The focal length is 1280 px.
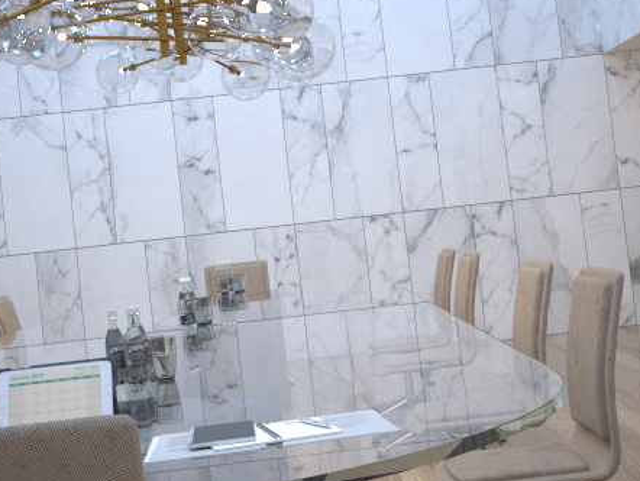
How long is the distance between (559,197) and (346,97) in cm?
215

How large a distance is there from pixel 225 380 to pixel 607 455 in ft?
3.75

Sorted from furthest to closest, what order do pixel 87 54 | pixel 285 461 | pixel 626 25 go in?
pixel 87 54 > pixel 626 25 > pixel 285 461

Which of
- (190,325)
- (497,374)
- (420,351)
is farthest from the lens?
(190,325)

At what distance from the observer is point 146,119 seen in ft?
38.4

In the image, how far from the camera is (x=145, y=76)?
1169 centimetres

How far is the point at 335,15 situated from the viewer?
462 inches

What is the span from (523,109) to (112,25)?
21.0 feet

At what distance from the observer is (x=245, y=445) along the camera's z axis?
2.35 m

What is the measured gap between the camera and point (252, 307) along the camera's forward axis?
6.64 m

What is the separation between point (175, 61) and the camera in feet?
23.8

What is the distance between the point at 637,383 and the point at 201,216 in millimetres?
4766

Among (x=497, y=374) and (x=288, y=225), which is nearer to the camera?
(x=497, y=374)

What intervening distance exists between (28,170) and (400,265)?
138 inches

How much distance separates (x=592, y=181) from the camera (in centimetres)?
1180

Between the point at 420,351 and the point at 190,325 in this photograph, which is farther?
the point at 190,325

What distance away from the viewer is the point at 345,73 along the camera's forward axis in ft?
38.5

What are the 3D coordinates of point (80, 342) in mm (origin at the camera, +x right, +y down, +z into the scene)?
(-1021, 432, 5494)

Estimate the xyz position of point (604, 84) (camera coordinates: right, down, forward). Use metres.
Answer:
(2.62, -1.43, 11.78)

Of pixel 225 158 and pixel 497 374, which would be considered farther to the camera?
pixel 225 158

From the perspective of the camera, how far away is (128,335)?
11.8ft

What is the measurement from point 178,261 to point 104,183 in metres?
0.98

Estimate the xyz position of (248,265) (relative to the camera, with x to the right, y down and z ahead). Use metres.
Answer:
(-0.57, 0.20, 10.15)
